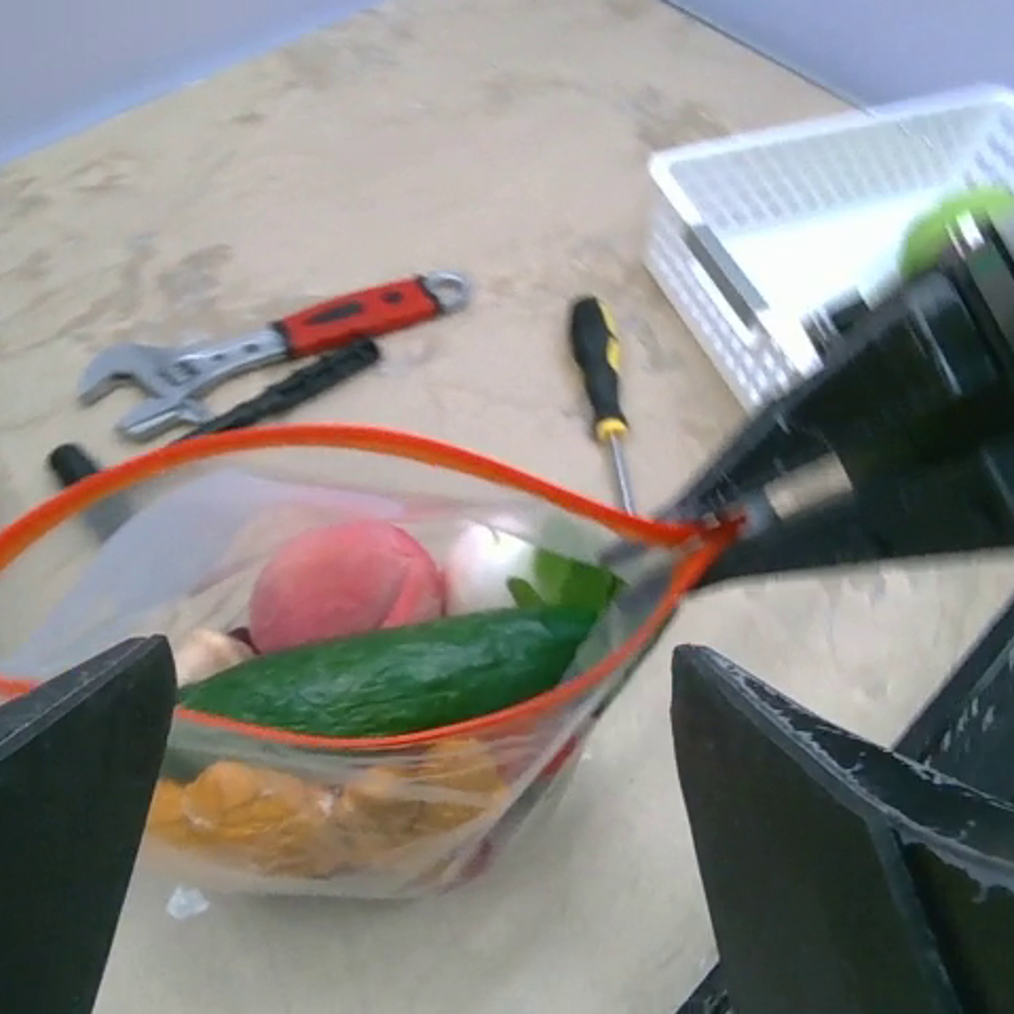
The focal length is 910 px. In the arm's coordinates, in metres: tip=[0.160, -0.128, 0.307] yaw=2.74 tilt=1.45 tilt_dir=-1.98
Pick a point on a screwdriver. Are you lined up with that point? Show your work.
Screwdriver: pixel (596, 360)
Going straight down, the gripper lands at: (418, 962)
Error right in the picture ≈ 0.100 m
Error up in the picture ≈ 0.333 m
Picture right, in the arm's axes = (cos(yaw), sin(yaw)) = (cos(2.74), sin(2.74)) = (-0.920, 0.391)
Picture up, in the arm's axes = (-sin(yaw), cos(yaw)) = (-0.391, -0.920)
Move = error right × picture right + error up × picture up = 0.100 × (-0.920, 0.391) + 0.333 × (-0.391, -0.920) = (-0.222, -0.267) m
Goal = tip + move = (0.160, -0.128) + (-0.222, -0.267) = (-0.062, -0.395) m
Distance to move = √((-0.222)² + (-0.267)²) = 0.347 m
Lined up (within 0.02 m)? 0.347 ≥ 0.02, so no
